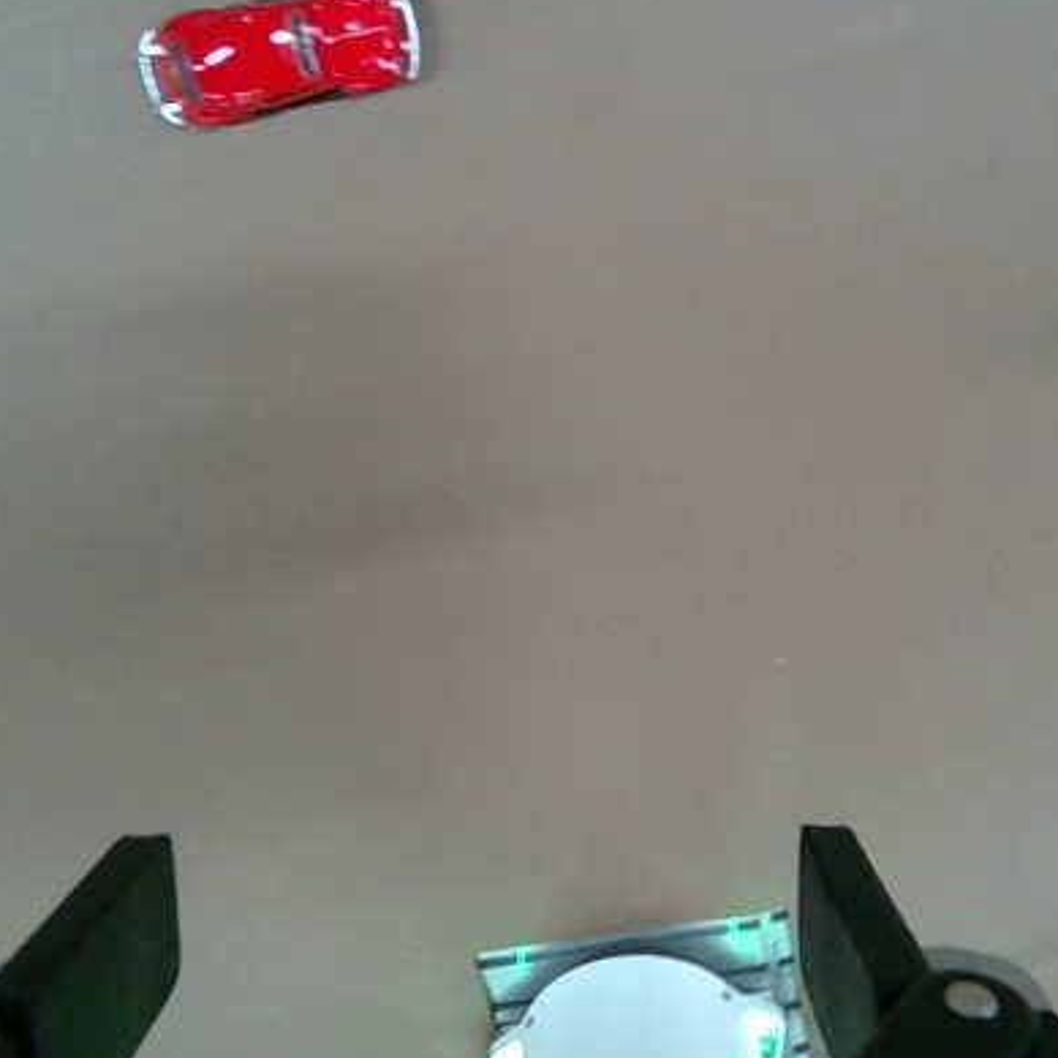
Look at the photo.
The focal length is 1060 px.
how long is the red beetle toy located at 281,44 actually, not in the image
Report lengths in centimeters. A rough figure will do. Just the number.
12
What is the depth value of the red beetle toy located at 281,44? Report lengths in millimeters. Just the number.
432
